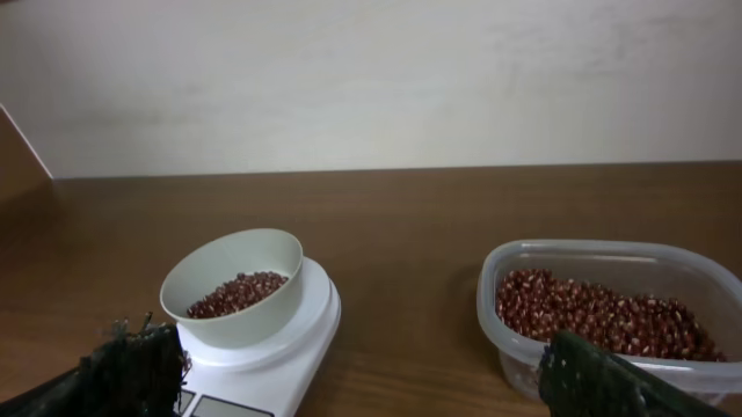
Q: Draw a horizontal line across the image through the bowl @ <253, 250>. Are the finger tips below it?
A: Yes
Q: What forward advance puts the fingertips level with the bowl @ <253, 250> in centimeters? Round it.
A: Approximately 25cm
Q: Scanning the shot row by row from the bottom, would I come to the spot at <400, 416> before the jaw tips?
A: Yes
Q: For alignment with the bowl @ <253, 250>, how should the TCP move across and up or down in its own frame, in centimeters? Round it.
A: Left: 12cm, down: 12cm
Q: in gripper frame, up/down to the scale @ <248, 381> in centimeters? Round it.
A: Down: 17cm
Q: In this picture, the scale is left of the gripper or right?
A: Left
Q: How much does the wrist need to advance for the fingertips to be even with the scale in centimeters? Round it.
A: Approximately 14cm
